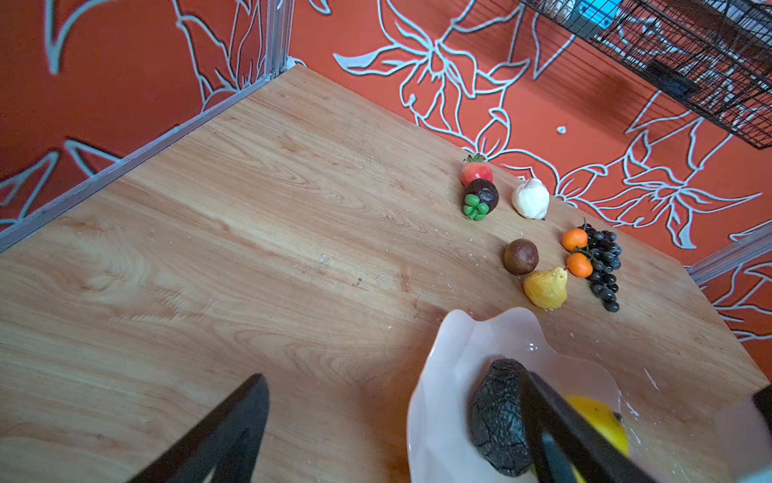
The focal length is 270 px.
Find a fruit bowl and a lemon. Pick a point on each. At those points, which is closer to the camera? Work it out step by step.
Fruit bowl: pixel (443, 457), depth ~ 22.1 cm
Lemon: pixel (545, 284), depth ~ 38.5 cm
Compare the depths: 22.1 < 38.5
Closer to the camera: fruit bowl
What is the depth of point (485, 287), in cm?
39.2
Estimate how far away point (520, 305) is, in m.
0.396
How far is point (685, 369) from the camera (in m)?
0.453
